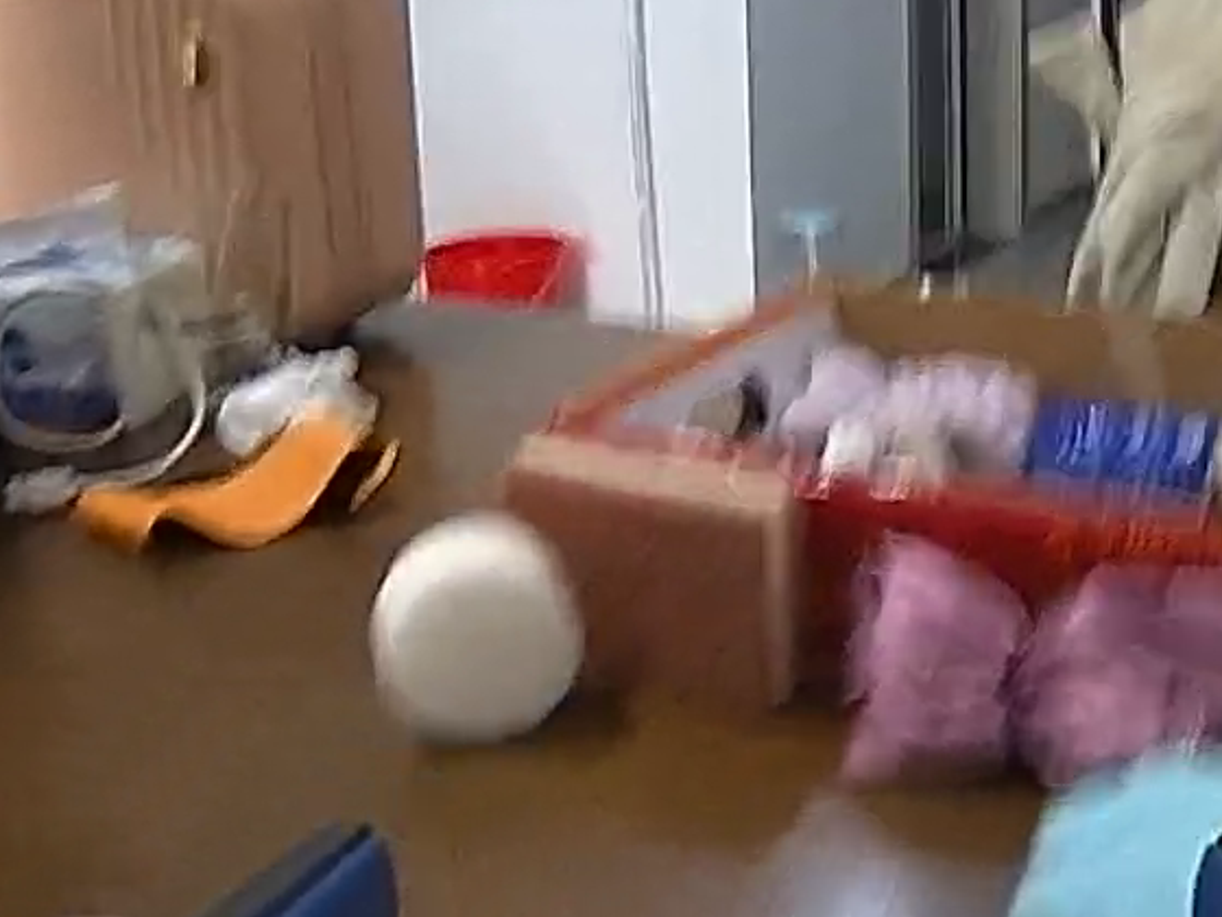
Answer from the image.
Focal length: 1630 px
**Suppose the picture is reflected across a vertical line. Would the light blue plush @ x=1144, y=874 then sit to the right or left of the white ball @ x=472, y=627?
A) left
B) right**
A

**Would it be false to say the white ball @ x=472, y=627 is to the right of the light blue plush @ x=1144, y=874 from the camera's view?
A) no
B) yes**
B

